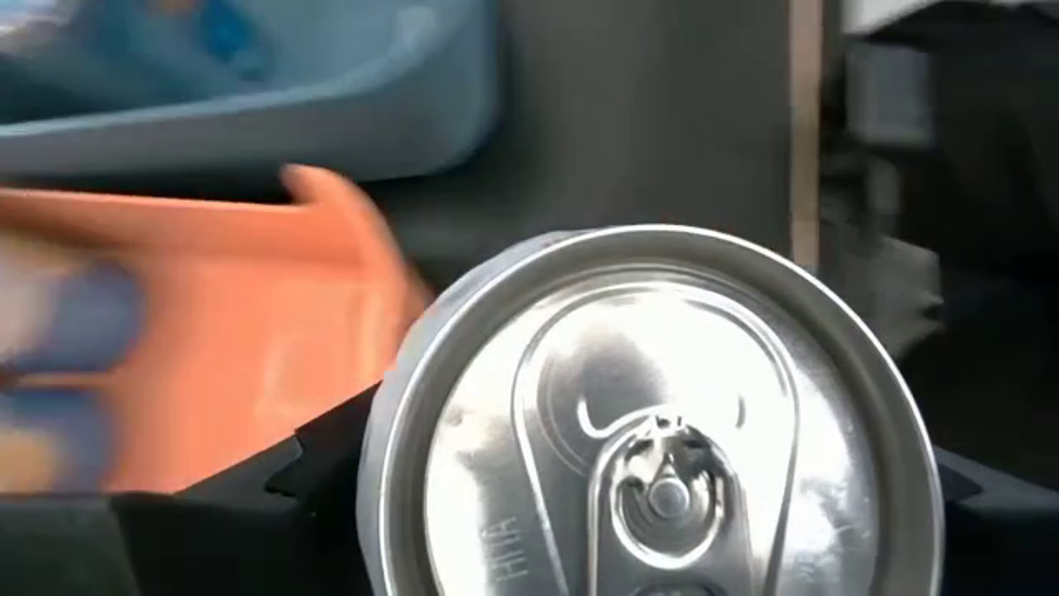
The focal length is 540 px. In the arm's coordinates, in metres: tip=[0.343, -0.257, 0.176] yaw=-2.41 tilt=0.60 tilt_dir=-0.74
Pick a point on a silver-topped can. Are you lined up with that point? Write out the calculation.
Silver-topped can: at (649, 436)
Where the gripper would land, going straight down: (584, 396)
Error right in the image: about 0.007 m
Error up in the image: about -0.007 m
Image right, in the arm's axes = (cos(yaw), sin(yaw)) = (cos(-2.41), sin(-2.41)) = (-0.744, -0.668)
Image up, in the arm's axes = (-sin(yaw), cos(yaw)) = (0.668, -0.744)
Move = error right * image right + error up * image up = 0.007 * (-0.744, -0.668) + (-0.007) * (0.668, -0.744) = (-0.010, 0.001) m
Goal = tip + move = (0.343, -0.257) + (-0.010, 0.001) = (0.333, -0.256) m
Length of the move = sqrt((-0.010)^2 + 0.001^2) = 0.010 m
Lined up (within 0.02 m)? 0.010 < 0.02, so yes
